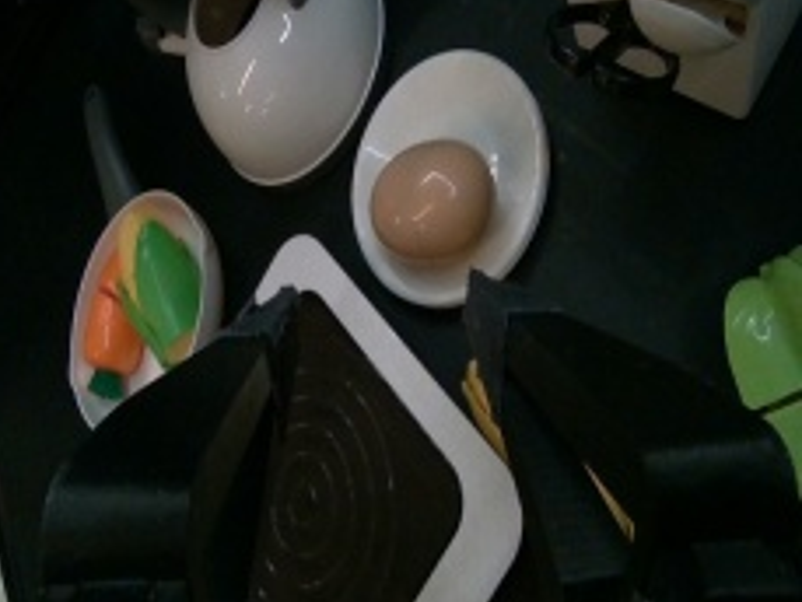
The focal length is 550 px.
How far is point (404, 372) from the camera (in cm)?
23.3
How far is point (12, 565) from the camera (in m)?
0.393
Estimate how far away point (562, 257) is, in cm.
23.7
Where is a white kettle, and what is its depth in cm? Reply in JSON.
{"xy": [281, 33], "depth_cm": 27.6}
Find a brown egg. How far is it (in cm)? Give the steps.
Location: (429, 201)
Edges: (372, 201), (492, 201)
Span in pixels = 492 − 372 = 120 px
Physical span ≈ 5.4 cm
Depth = focal length × physical span / span in pixels = 550 × 5.4 / 120 = 24.8 cm
